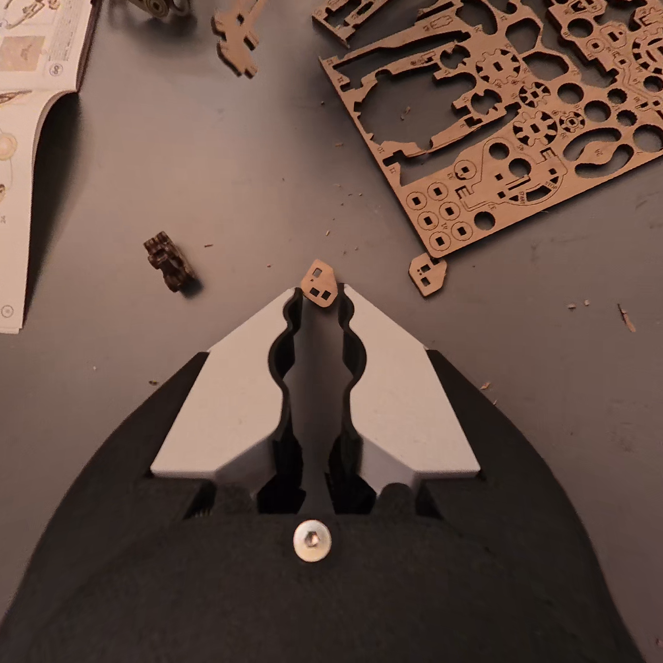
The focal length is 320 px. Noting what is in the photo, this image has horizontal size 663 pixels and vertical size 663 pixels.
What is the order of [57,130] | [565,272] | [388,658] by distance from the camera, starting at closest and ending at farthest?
[388,658]
[565,272]
[57,130]

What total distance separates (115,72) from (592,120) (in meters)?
0.28

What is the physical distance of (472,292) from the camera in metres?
0.16

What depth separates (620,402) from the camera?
0.485 feet

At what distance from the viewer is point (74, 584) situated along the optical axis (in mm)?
50

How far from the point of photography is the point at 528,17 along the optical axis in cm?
17.4

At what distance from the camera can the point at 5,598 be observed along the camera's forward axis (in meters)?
0.14

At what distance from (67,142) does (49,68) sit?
5.2cm

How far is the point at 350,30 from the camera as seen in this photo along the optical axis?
0.18m

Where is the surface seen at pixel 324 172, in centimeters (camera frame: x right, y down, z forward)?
(-0.4, -8.8, 17.1)

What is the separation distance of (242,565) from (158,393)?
4.9 cm

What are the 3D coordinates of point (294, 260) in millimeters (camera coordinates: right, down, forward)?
(-19, -37, 164)

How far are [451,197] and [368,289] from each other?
63 mm

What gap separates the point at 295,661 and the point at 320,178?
0.589 feet

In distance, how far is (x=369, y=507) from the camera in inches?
5.72

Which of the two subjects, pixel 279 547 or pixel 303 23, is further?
pixel 303 23

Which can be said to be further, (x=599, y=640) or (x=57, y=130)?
(x=57, y=130)

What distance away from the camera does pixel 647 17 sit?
171 millimetres

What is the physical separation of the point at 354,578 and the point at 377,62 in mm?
234

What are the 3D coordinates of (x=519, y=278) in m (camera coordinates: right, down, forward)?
(0.092, -0.027, 0.158)

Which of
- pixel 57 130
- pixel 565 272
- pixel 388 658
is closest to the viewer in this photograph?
pixel 388 658

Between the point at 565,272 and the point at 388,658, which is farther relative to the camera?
the point at 565,272

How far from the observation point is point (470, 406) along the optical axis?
0.08 metres
